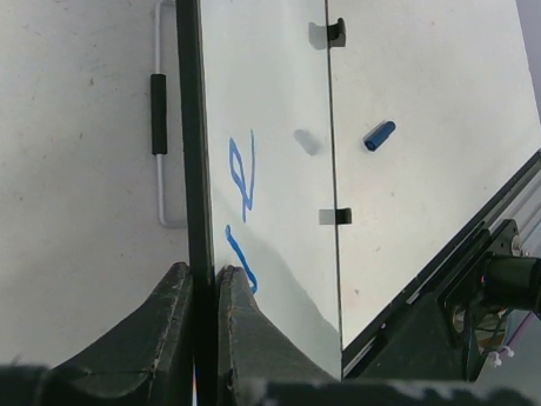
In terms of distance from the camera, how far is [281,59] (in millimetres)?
212

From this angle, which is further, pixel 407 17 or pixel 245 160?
pixel 407 17

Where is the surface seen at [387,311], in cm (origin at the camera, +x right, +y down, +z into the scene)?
(11.4, 10.7, 51.0)

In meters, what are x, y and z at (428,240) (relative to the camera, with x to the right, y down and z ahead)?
(0.168, 0.041, 0.559)

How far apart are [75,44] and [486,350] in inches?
22.66

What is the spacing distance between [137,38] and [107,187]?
100mm

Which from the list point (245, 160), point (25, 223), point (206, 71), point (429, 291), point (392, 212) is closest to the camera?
point (206, 71)

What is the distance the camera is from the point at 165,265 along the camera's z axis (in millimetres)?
335

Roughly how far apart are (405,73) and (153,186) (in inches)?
12.52

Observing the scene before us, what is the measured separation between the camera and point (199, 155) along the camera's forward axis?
13.2cm

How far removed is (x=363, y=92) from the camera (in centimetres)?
48.7

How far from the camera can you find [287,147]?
0.708 feet

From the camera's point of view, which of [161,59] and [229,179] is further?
[161,59]

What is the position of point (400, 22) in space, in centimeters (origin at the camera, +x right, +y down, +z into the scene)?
(12.9, -18.1, 52.9)

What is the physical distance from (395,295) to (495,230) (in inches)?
8.57

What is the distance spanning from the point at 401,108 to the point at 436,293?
0.201m

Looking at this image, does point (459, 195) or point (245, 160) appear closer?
point (245, 160)

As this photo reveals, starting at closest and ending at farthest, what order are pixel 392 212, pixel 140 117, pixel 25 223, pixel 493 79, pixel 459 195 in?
pixel 25 223 → pixel 140 117 → pixel 392 212 → pixel 459 195 → pixel 493 79

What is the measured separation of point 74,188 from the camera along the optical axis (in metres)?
0.295

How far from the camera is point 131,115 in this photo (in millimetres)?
322

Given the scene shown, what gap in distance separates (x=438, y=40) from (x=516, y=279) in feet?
0.917

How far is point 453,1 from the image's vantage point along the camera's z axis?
603 mm

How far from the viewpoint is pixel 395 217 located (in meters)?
0.518
